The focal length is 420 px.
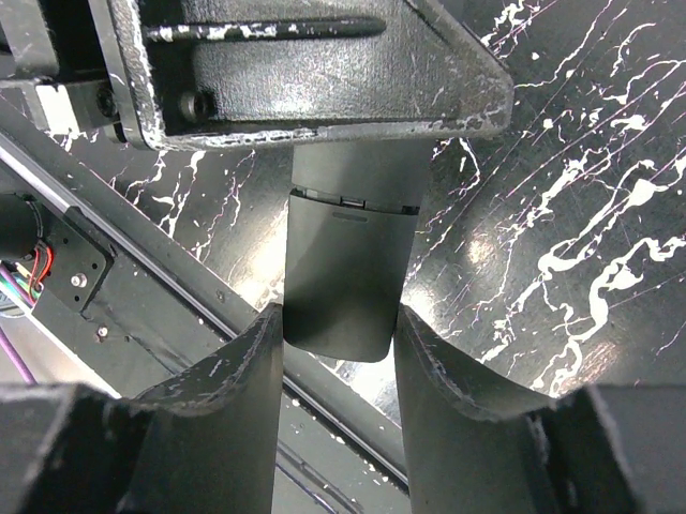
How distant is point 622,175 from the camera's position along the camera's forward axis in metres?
0.292

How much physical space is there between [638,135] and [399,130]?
10.82 inches

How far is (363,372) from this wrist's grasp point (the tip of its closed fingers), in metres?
0.217

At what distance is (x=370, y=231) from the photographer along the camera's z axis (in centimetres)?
12.3

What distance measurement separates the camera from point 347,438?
0.365 meters

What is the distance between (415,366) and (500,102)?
0.201 ft

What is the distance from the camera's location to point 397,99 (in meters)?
0.095

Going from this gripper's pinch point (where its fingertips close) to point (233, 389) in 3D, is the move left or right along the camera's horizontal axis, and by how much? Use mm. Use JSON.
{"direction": "left", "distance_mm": 19}

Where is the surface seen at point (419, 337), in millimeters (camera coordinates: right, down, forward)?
(19, 20, 110)

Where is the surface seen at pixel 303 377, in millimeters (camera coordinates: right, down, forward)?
(-38, 102, 370)

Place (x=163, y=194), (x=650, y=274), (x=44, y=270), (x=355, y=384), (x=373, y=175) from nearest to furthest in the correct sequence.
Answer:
1. (x=373, y=175)
2. (x=650, y=274)
3. (x=355, y=384)
4. (x=163, y=194)
5. (x=44, y=270)

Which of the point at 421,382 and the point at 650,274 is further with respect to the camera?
the point at 650,274

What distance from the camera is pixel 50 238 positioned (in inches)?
15.88

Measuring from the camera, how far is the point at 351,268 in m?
0.128

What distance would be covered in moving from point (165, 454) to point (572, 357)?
1.090 feet

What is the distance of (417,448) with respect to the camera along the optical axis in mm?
63

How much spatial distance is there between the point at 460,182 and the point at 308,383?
21.3 cm

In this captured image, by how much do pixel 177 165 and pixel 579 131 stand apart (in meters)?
0.327

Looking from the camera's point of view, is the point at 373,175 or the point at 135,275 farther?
the point at 135,275

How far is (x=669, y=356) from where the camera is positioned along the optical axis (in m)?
0.296

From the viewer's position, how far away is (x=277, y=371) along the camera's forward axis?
0.288 feet

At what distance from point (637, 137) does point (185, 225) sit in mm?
363

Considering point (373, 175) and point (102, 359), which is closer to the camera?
point (373, 175)

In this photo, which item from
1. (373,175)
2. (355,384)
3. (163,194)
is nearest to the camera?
(373,175)

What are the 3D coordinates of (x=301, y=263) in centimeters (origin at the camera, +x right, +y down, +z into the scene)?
(-1.4, 0.1, 13.0)

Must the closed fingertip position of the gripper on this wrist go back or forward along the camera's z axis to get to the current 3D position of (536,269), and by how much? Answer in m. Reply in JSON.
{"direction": "forward", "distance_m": 0.163}

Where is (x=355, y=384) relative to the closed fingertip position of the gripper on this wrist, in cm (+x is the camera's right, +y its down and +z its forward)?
(0.9, 8.5, 20.7)
